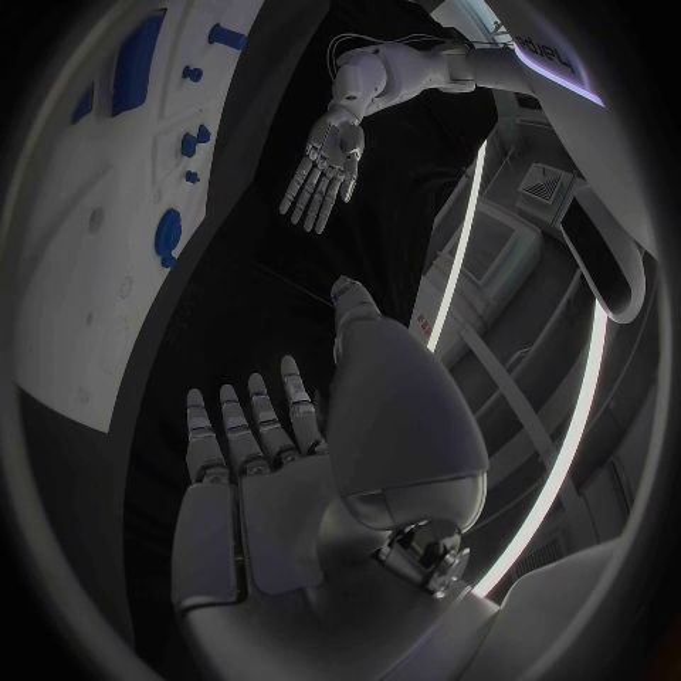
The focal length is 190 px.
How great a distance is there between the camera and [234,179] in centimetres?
41.0

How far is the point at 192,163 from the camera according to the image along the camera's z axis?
0.602 ft

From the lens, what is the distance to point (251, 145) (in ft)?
1.282

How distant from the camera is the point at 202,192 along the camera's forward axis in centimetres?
26.1

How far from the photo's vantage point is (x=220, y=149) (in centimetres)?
24.6

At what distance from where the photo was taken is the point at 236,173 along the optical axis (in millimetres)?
397
